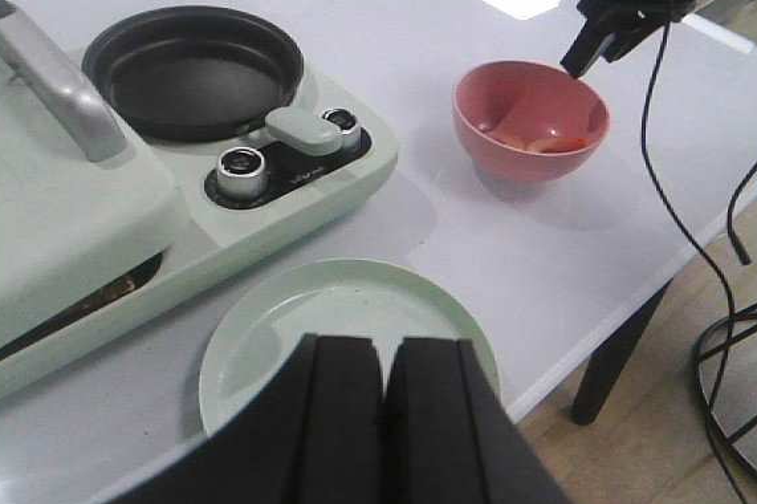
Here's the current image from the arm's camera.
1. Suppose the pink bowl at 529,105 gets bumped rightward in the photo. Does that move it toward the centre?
no
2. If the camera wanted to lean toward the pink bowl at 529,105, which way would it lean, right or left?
right
